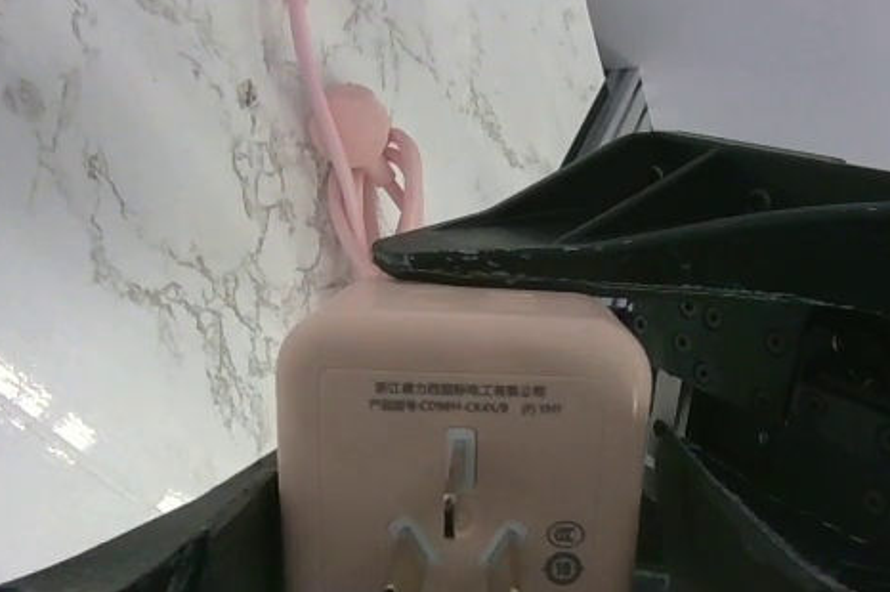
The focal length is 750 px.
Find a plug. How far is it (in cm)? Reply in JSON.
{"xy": [461, 426], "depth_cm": 11.0}
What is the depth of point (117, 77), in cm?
27.1
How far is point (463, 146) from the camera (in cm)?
47.6
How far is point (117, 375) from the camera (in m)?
0.28
